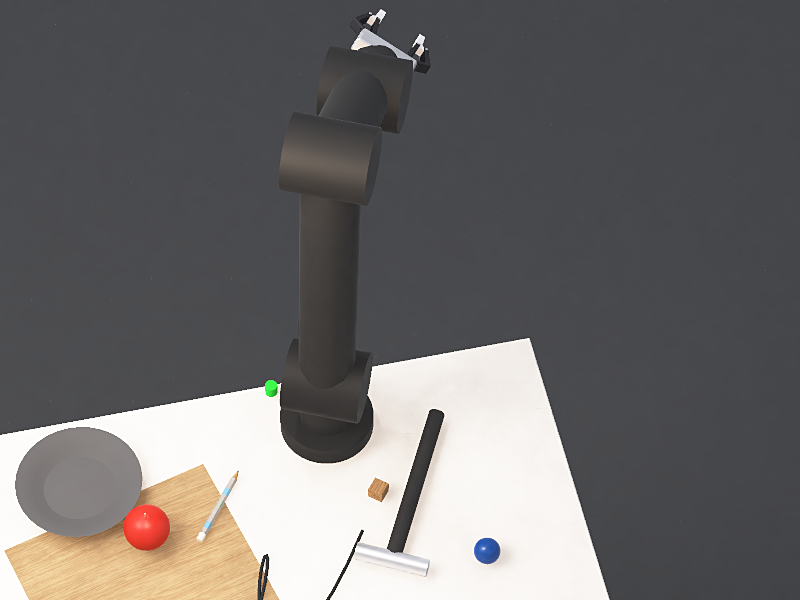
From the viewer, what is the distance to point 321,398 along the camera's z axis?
13.077 feet

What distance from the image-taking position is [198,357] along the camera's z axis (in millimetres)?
5276

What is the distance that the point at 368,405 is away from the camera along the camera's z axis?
13.513ft

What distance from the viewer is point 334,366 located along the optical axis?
12.921 ft

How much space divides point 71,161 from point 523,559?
1.87 meters

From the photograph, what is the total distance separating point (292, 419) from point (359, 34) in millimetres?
595

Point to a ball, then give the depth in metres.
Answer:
(487, 550), 3.979 metres

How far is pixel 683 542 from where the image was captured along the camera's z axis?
16.617 ft

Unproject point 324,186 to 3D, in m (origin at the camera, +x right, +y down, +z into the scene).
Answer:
(-0.101, -0.151, 3.597)

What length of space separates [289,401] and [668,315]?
152.3cm

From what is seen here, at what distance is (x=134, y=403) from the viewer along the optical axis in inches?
205.27

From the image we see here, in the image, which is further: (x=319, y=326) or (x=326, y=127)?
(x=319, y=326)

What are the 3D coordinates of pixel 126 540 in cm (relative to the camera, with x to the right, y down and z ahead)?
(-40.7, 35.8, 401.9)

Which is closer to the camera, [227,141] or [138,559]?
[138,559]

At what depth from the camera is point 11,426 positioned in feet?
16.99

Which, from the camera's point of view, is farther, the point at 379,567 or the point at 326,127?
the point at 379,567

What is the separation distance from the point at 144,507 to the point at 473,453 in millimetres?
512

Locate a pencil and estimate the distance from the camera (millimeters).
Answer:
(217, 507), 4042 millimeters

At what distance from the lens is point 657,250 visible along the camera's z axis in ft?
17.85
